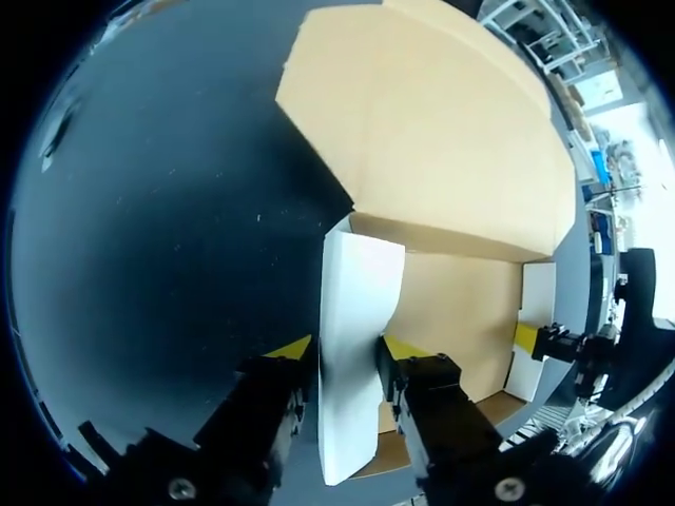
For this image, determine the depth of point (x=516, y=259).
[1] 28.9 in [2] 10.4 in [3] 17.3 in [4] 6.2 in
4
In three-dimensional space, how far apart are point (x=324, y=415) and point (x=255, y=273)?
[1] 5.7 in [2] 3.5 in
2
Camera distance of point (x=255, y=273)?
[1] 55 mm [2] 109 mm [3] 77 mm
2
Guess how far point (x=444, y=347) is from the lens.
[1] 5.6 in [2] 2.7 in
1
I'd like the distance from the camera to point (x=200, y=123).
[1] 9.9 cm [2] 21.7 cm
1
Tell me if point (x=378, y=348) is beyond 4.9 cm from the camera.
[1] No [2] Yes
2
